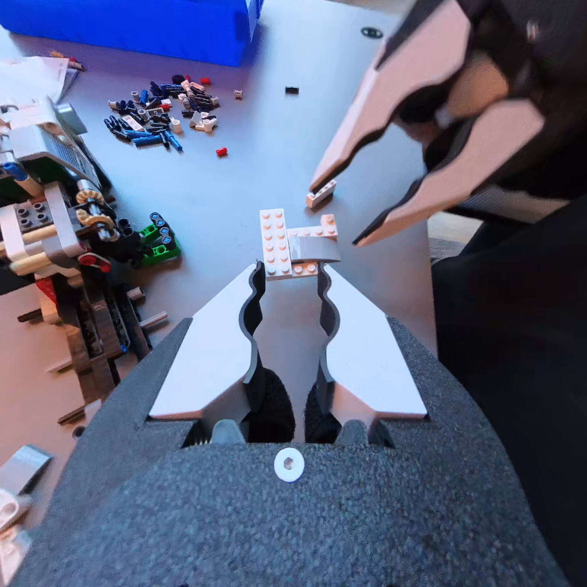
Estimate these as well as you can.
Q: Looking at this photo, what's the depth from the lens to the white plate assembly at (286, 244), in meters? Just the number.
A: 0.153
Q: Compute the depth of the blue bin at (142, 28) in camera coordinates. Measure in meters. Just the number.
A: 0.269
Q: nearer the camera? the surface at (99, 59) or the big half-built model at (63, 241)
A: big half-built model at (63, 241)
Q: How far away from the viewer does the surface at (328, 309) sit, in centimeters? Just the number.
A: 10.4
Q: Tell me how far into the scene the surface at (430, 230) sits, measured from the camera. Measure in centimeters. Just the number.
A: 124.1
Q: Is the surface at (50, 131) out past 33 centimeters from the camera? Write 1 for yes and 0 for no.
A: 0
